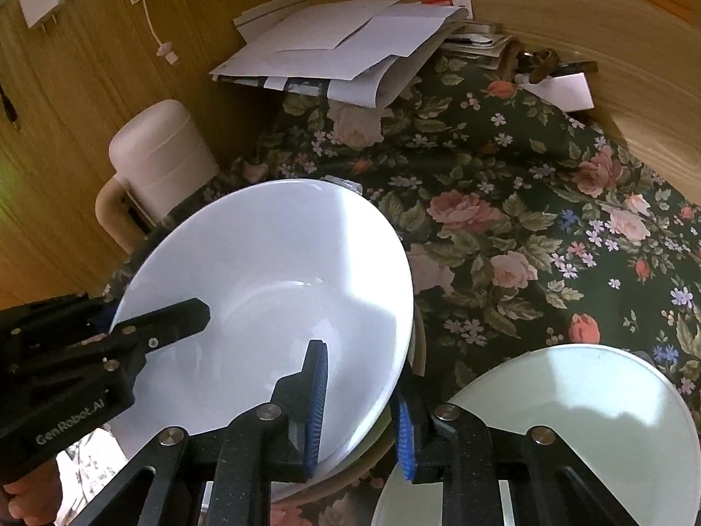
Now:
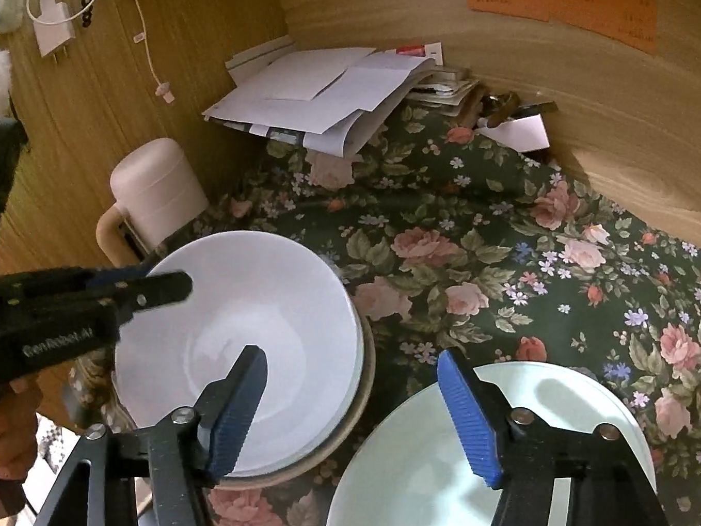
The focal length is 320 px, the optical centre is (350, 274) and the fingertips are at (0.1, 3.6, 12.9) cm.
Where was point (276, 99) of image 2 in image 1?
[293, 51]
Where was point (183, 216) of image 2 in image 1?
[191, 183]
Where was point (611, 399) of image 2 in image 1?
[665, 384]
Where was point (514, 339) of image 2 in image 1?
[565, 317]
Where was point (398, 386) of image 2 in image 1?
[442, 372]
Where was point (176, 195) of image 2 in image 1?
[183, 161]
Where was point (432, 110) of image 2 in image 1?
[469, 62]
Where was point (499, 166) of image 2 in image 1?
[543, 125]
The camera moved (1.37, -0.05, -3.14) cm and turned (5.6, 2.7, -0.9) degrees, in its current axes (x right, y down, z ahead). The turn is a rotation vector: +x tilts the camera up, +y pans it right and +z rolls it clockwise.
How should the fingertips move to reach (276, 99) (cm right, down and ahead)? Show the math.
In image 1: (293, 51)
Lens distortion: too large to triangulate
Depth by eye ≈ 26.3 cm
Right of the camera ≈ -7.0 cm
Down from the camera ≈ -16.5 cm
From the fingertips = (right, down, depth) − fingertips = (-7.0, -16.5, 26.3) − (0.1, 3.6, 12.9) = (-7.1, -20.1, 13.4) cm
Between the fingers? no
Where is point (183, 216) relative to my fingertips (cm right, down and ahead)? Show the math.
In image 1: (191, 183)
Lens distortion: too large to triangulate
Depth by eye ≈ 27.1 cm
Right of the camera ≈ -15.9 cm
Down from the camera ≈ -5.5 cm
From the fingertips = (right, down, depth) − fingertips = (-15.9, -5.5, 27.1) − (0.1, 3.6, 12.9) = (-16.0, -9.1, 14.2) cm
Between the fingers? no
